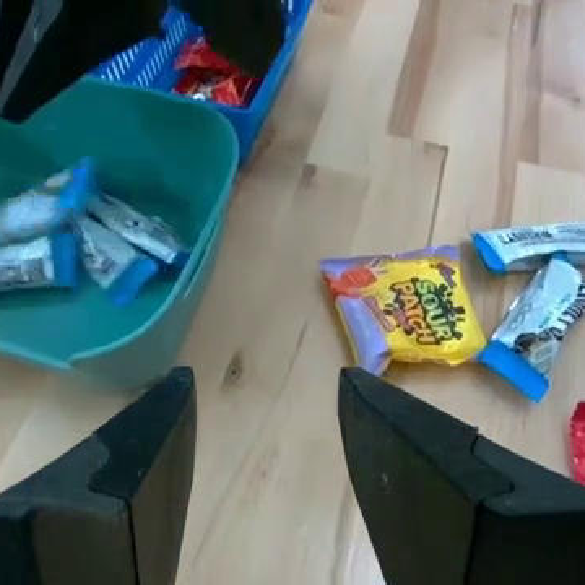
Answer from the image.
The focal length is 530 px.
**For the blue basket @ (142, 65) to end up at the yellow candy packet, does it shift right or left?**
right

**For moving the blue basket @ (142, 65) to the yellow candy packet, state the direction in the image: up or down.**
down

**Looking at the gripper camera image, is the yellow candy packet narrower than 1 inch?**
No

